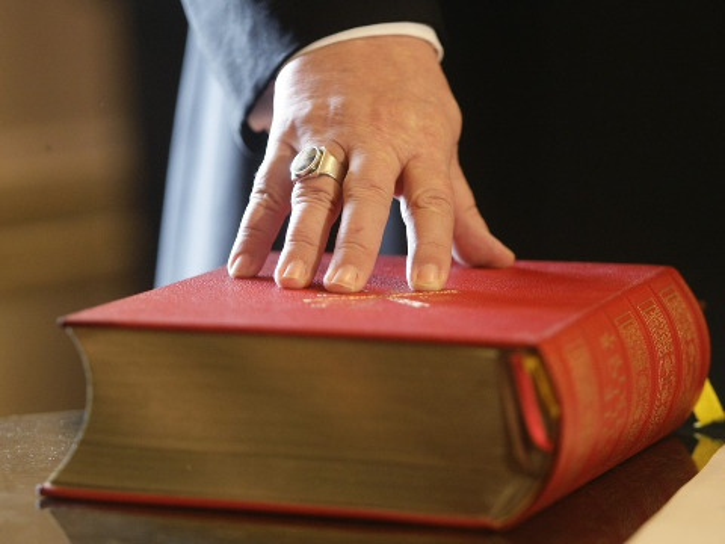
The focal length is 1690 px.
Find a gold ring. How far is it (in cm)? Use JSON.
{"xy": [316, 165], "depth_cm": 77.1}
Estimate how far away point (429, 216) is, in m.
0.760
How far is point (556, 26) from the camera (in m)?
1.014
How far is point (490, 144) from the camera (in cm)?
104.7
